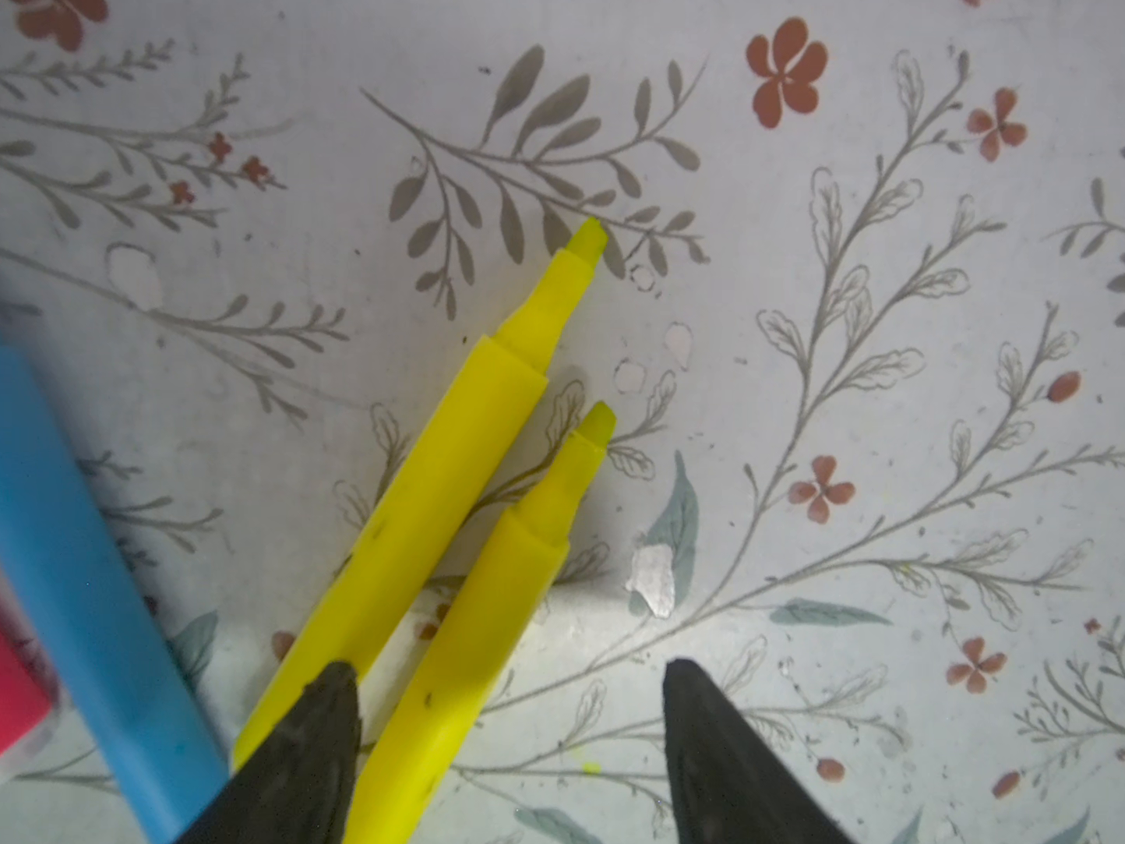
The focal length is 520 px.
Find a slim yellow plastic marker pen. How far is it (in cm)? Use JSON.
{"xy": [490, 400], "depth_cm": 9.4}
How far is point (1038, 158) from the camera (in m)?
0.105
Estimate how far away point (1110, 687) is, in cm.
13.0
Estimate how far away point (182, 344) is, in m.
0.098
